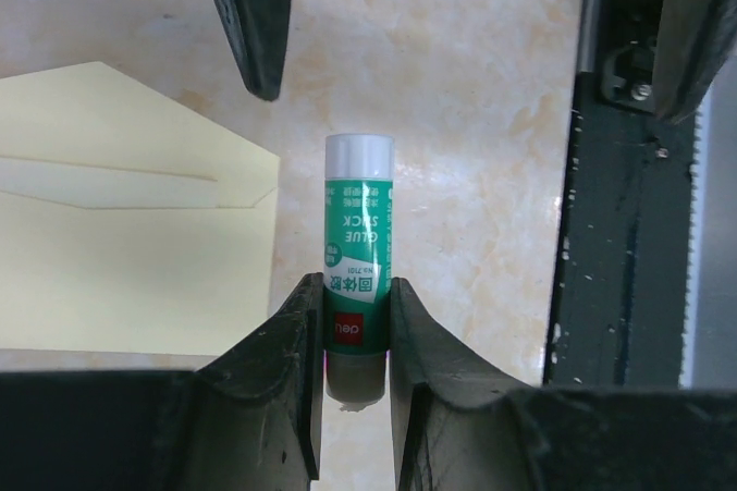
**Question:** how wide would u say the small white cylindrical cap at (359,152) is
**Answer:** About 11 mm.

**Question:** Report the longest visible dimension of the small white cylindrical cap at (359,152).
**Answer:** About 18 mm.

